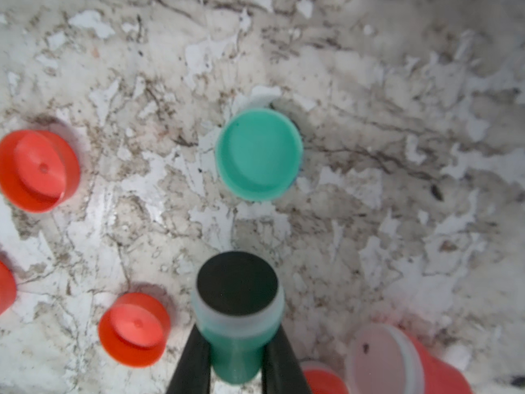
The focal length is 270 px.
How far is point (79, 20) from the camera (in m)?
0.09
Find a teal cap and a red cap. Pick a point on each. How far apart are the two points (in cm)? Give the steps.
Teal cap: at (258, 152), depth ≈ 8.8 cm
Red cap: at (36, 162), depth ≈ 9.8 cm
Gap in the image plane ≈ 7.9 cm
Depth gap = 9.8 - 8.8 = 1.0 cm
Straight-line distance = sqrt(gap in the image plane^2 + depth gap^2) = sqrt(7.9^2 + 1.0^2) = 8.0 cm
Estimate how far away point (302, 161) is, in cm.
9.1
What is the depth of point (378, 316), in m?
0.10
